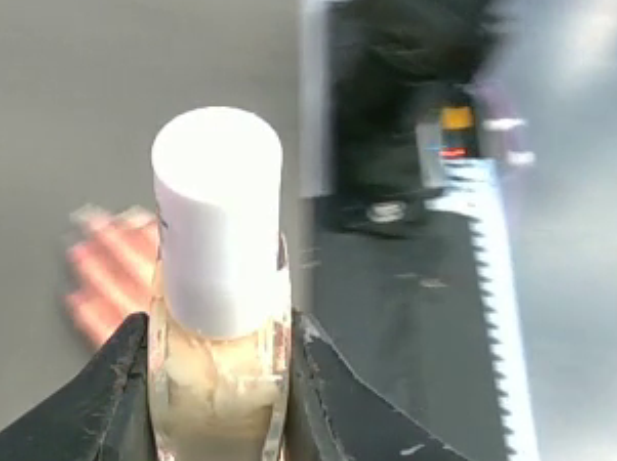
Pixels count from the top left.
Question: If the robot picked up the small pale bottle and carried it over to the cap at (216,156), would it move up or down in the image?
[A] down
[B] up
Answer: B

Question: From what you can see, is the cap at (216,156) too wide to fit between fingers opened to 3 centimeters?
[A] Yes
[B] No
Answer: B

